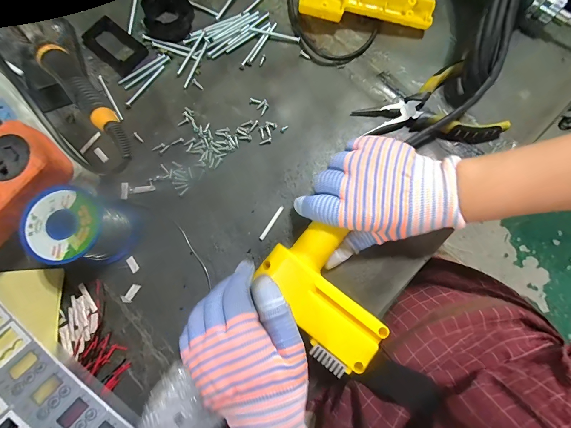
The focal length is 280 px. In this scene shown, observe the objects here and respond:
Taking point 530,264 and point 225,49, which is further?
point 530,264

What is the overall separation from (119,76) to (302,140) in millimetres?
231

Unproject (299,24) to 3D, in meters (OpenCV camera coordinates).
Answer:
(0.016, -0.226, 0.339)

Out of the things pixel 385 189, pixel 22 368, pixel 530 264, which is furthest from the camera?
pixel 530 264

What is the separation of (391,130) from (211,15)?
0.259 metres

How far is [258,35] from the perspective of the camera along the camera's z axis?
1.107 feet

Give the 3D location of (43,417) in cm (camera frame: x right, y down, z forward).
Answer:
(-21.3, 18.0, 24.8)

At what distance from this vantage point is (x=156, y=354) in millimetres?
274

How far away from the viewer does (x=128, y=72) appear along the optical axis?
333mm

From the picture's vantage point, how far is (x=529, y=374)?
196mm

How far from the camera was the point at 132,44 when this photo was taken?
339 millimetres

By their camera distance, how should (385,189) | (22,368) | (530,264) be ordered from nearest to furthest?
(385,189) < (22,368) < (530,264)

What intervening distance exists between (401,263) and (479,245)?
948mm

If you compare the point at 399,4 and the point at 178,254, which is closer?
the point at 178,254

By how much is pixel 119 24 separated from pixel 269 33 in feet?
0.605

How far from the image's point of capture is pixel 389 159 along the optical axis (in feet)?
0.765

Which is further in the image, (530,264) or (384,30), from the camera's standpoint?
(530,264)

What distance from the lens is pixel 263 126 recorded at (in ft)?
1.032

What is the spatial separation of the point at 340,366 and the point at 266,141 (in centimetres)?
22.9

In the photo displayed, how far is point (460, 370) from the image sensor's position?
268mm

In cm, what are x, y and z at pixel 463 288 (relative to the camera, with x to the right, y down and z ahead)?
(21.9, 9.2, 34.9)

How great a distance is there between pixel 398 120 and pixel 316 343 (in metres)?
0.238

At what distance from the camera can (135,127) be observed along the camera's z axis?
0.320 meters
